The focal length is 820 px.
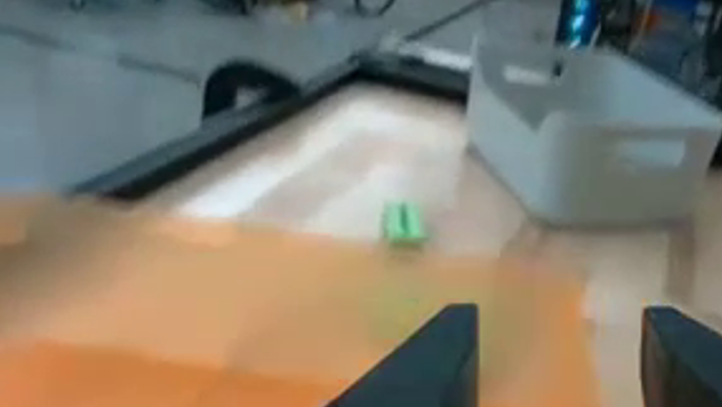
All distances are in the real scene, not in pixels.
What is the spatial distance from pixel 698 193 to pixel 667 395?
0.471m

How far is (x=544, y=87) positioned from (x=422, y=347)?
0.552 meters

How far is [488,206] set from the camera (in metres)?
0.561

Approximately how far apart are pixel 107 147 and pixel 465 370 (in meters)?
2.247

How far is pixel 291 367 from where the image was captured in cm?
35.2

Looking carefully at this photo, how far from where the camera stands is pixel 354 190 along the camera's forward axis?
557mm

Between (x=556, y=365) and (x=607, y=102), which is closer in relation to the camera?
(x=556, y=365)

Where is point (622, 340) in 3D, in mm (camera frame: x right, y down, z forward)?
(135, 70, 407)

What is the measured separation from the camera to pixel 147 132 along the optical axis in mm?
2328

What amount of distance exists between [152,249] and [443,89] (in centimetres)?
40.0

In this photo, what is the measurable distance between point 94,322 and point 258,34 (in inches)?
110.10

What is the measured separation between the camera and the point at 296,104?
64.6cm

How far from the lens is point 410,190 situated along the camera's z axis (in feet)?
1.862

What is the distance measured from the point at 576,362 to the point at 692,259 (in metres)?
0.197

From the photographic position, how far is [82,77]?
257.0cm

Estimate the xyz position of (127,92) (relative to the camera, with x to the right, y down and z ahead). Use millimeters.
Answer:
(-673, -327, 2528)

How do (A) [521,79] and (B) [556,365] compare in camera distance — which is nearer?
(B) [556,365]

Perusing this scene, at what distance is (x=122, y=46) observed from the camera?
2.814 meters

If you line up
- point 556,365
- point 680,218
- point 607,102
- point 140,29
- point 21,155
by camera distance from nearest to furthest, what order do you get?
point 556,365, point 680,218, point 607,102, point 21,155, point 140,29

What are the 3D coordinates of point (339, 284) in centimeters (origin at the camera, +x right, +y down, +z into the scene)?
(-0.8, 3.6, 37.6)

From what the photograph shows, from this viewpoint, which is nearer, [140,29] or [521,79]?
[521,79]

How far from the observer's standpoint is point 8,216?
0.368 metres

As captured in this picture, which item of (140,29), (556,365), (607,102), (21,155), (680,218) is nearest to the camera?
(556,365)
